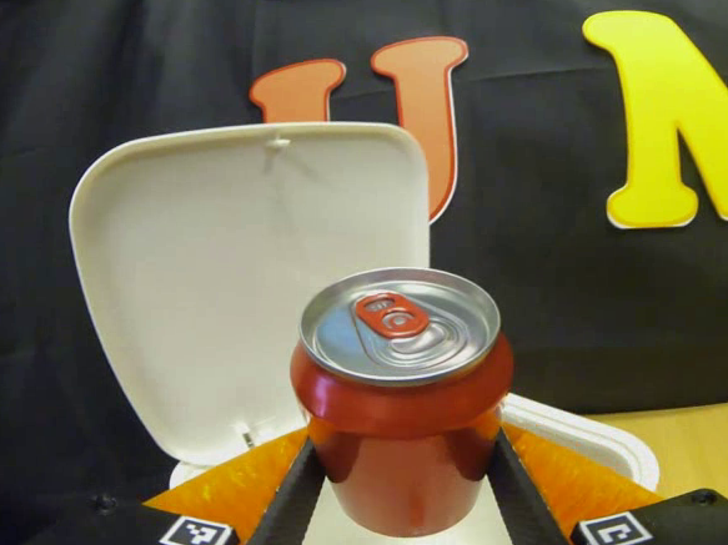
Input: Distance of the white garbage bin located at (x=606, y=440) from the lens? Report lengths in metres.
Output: I'd estimate 0.160 metres.
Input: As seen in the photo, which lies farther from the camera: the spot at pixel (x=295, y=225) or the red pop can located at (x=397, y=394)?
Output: The spot at pixel (x=295, y=225) is more distant.
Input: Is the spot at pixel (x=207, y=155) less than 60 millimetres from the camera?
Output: no
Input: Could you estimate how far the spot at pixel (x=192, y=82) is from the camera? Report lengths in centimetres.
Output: Roughly 54.1 centimetres from the viewpoint.
